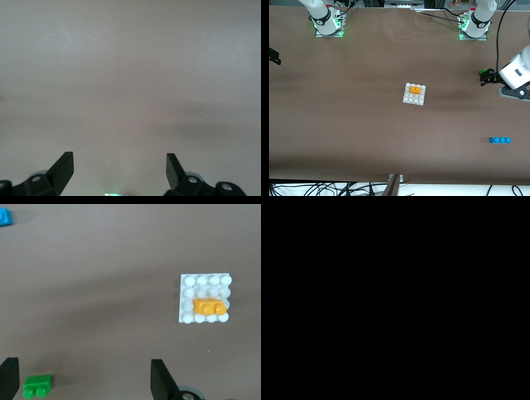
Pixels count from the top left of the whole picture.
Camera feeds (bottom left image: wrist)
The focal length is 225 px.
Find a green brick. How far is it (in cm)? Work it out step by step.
Location: (38, 386)
Edges: (23, 388), (52, 385)
Span in the image = sqrt((52 - 23)**2 + (388 - 385)**2) = 29 px
Real span ~ 6.9 cm
Distance = focal length * real span / span in the image = 225 * 6.9 / 29 = 53.5 cm
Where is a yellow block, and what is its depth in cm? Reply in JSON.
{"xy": [211, 307], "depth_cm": 52.5}
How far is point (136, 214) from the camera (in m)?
0.536
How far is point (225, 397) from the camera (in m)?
0.632
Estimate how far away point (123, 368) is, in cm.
59.8
